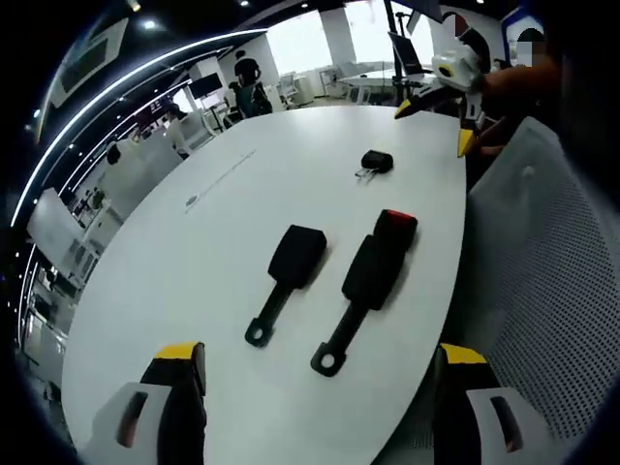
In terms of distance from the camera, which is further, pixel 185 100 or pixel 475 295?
pixel 185 100

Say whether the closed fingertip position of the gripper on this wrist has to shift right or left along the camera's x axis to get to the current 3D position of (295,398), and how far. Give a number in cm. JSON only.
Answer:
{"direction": "left", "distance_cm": 2.8}

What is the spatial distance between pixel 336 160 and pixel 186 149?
2.570 m

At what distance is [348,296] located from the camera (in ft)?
0.678

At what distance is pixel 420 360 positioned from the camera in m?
0.162

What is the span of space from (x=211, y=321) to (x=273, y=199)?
9.41 inches

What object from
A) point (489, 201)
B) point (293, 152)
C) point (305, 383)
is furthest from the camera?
point (293, 152)

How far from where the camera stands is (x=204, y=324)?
23.9cm

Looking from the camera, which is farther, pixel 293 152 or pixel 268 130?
pixel 268 130

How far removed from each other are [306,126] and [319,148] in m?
0.224

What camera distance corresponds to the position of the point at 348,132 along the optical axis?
500mm

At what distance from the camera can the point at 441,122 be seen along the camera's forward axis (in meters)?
0.470

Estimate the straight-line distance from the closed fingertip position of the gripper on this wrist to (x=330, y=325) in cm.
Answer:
9.6

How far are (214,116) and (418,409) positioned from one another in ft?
13.429

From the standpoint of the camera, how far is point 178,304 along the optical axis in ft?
0.885

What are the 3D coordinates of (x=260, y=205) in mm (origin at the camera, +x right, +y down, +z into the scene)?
(-113, -79, 368)

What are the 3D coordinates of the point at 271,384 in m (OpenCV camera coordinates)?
(-0.052, 0.144, 0.178)

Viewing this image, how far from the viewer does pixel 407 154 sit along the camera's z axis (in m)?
0.374

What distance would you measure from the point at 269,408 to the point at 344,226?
0.822 feet

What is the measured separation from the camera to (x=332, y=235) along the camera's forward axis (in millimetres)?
282

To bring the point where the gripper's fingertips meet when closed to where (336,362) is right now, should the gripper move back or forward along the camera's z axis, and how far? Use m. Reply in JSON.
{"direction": "forward", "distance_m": 0.063}

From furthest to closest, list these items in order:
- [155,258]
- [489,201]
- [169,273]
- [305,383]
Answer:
[155,258], [169,273], [489,201], [305,383]

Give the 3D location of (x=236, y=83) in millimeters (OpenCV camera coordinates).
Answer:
(-1265, -2481, 2166)

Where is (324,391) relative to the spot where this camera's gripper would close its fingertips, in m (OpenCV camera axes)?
(0.000, 0.082, 0.050)

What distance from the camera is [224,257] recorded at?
0.308 m

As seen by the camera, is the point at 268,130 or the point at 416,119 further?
the point at 268,130

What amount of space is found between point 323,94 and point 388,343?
4.907 meters
